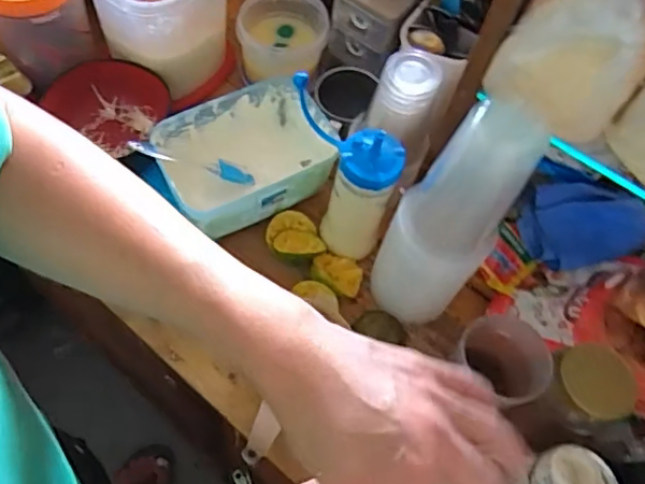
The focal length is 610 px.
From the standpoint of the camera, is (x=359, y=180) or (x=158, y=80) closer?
(x=359, y=180)

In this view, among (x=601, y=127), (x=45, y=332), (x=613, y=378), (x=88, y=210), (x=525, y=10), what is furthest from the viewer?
(x=45, y=332)

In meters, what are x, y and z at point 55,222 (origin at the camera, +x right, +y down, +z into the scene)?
(-0.163, -0.012, 0.350)

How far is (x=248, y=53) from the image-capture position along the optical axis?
78.3cm

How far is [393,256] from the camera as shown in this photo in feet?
2.062

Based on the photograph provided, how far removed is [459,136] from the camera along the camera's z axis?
19.60 inches

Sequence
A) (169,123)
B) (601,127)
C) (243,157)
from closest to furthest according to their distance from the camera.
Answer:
(601,127)
(169,123)
(243,157)

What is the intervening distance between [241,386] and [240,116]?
32.9 cm

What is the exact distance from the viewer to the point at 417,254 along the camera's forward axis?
1.945ft

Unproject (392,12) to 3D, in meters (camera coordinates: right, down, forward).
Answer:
(0.082, -0.275, 0.726)

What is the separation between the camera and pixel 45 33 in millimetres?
742

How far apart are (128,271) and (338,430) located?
0.148 m

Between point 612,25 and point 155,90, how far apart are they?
1.744ft

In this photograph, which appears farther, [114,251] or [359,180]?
[359,180]

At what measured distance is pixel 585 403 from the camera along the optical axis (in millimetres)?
554

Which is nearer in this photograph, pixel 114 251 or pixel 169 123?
pixel 114 251

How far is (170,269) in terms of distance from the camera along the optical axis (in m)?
0.343

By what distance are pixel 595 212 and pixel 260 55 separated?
1.432ft

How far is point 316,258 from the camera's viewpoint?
0.709 m

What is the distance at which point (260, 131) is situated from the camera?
78.9cm

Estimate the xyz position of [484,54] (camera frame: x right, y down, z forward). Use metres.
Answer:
(0.124, -0.147, 0.487)

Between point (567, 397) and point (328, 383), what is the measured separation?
309 mm

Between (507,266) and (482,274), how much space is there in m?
0.028
